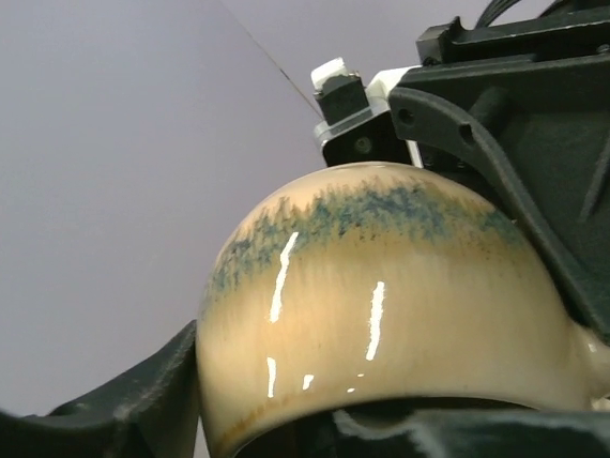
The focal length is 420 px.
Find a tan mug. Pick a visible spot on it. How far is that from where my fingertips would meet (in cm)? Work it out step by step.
Where the fingertips would meet: at (249, 330), depth ~ 14.8 cm
Tan mug: at (376, 283), depth ~ 8.7 cm
Ahead = object depth - fingertip depth = 8.7 - 14.8 = -6.1 cm
Right of the fingertips ~ 3.0 cm
Down from the fingertips ~ -2.0 cm
Total distance = sqrt(ahead**2 + right**2 + down**2) = sqrt((-6.1)**2 + 3.0**2 + (-2.0)**2) = 7.1 cm
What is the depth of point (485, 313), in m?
0.084
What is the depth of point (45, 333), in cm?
60.2
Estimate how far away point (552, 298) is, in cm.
9.5
